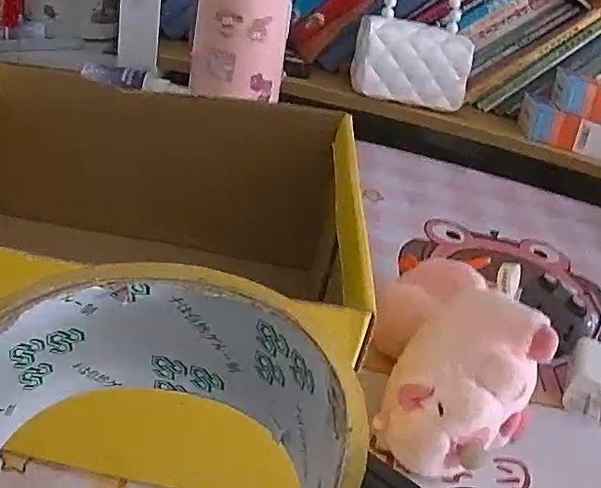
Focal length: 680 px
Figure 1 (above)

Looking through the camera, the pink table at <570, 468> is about 38 cm away.
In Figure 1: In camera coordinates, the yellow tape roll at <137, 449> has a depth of 30 cm.
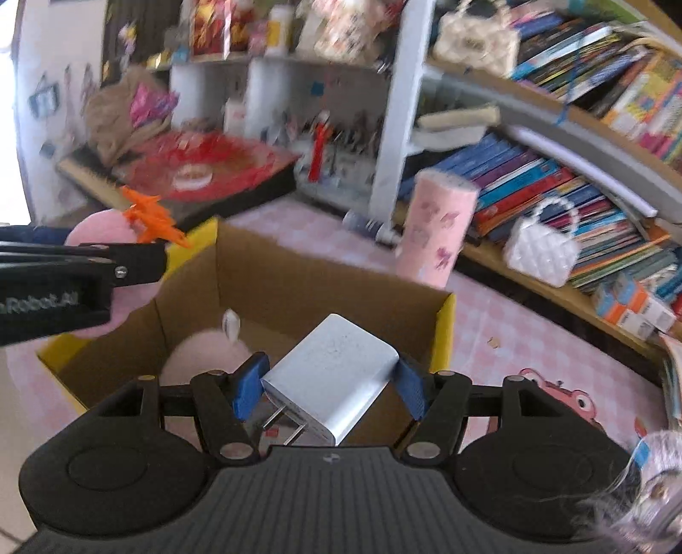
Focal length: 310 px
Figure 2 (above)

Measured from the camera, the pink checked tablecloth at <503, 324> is 42 cm away.
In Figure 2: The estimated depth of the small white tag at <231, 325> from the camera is 22 cm.
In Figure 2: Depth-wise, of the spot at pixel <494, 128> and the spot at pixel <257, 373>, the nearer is the spot at pixel <257, 373>.
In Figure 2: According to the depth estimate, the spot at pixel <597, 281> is 43 cm from the camera.
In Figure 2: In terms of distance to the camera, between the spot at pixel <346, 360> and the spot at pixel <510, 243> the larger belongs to the spot at pixel <510, 243>.
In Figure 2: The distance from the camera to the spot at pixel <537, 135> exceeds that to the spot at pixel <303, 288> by 8 cm.
